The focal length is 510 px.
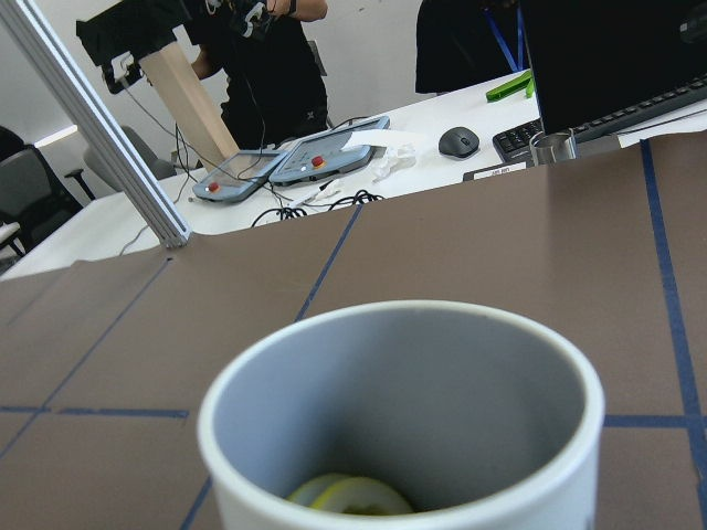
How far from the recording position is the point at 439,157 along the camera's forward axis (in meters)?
1.08

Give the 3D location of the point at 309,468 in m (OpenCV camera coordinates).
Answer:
(-0.011, 0.052, 0.128)

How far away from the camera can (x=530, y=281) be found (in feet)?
1.72

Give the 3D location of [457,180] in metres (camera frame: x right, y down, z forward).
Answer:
(0.195, -0.157, 0.968)

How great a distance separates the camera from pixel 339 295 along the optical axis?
64.9cm

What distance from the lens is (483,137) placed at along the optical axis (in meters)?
1.07

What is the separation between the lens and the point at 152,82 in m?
1.54

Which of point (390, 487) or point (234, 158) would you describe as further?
point (234, 158)

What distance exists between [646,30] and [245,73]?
1433 millimetres

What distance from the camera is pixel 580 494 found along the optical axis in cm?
9.0

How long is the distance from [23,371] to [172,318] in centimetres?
30.6

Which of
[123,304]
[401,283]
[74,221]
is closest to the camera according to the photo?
[401,283]

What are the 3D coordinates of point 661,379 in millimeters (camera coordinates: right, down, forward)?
(229, 87, 381)

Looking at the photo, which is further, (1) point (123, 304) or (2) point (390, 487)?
(1) point (123, 304)

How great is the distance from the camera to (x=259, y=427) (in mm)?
112

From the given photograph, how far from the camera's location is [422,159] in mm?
1103

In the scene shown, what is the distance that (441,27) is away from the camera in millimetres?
1481

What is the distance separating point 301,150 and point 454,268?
0.91 m

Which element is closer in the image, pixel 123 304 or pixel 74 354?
pixel 74 354

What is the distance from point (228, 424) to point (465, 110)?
122.3 centimetres

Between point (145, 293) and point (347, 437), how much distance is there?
2.814ft

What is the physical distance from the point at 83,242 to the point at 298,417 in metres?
1.82

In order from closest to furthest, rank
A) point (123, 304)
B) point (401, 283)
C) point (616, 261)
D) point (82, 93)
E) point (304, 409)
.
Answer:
point (304, 409), point (616, 261), point (401, 283), point (82, 93), point (123, 304)
